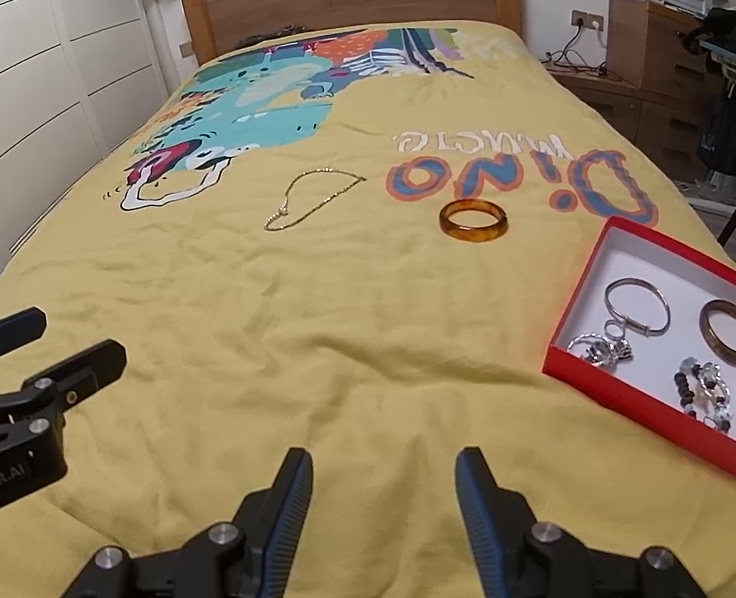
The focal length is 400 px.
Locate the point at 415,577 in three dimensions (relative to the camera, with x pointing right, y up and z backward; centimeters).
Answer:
(2.7, -16.2, -19.1)

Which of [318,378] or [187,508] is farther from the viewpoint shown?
[318,378]

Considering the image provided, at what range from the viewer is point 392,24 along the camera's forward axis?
1.323m

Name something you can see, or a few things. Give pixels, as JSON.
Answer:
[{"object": "beaded bracelet", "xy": [706, 395]}, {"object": "thin gold necklace", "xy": [307, 200]}, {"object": "amber bangle", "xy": [472, 219]}, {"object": "brown bangle", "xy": [730, 321]}, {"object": "silver bangle", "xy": [636, 299]}]

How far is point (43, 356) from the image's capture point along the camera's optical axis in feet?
1.242

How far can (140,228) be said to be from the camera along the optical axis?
54.3cm

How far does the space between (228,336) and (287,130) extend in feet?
1.748

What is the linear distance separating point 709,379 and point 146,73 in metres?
2.367

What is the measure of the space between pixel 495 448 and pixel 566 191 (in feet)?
1.138

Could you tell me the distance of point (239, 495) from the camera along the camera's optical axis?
23.4 cm

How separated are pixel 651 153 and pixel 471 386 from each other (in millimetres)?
1805

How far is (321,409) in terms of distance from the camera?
0.278 metres

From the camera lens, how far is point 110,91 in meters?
1.375

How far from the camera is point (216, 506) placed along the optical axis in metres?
0.231

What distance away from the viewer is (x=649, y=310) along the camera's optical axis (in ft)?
0.997

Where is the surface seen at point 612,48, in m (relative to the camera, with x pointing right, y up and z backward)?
(1.124, 1.256, -1.362)

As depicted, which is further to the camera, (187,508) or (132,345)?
(132,345)

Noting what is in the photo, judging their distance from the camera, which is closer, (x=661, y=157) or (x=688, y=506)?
(x=688, y=506)
